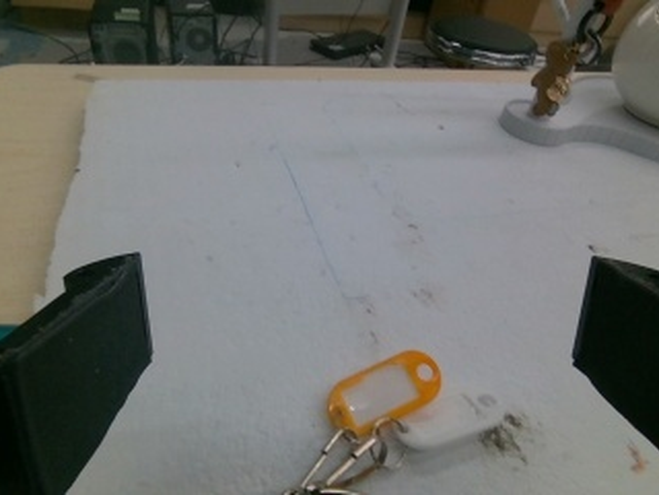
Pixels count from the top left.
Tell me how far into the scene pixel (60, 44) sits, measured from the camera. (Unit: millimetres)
About 2061 millimetres from the camera.
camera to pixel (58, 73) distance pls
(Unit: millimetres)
Roughly 402 millimetres from the viewpoint.
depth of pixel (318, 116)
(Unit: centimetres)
That's 36.3 centimetres.
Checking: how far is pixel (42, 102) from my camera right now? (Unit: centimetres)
Maybe 36.0 centimetres.
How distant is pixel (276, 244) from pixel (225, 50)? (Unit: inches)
Close to 81.4 inches.
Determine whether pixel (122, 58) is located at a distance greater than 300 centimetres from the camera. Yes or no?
No.
